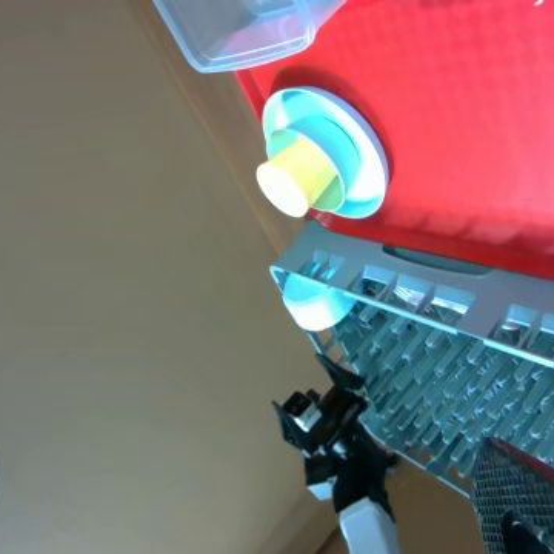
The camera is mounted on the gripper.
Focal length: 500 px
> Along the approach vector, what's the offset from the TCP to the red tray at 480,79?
Measured along the approach axis, the fingertips are short of the red tray at 480,79 by 36.0 centimetres.
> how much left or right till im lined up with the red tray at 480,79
The sideways correction needed to align the end effector with the red tray at 480,79 is 19.8 centimetres to the right.
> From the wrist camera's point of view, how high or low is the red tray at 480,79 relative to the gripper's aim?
From the hand camera's perspective, the red tray at 480,79 is offset from the gripper centerline by 4.9 centimetres up.
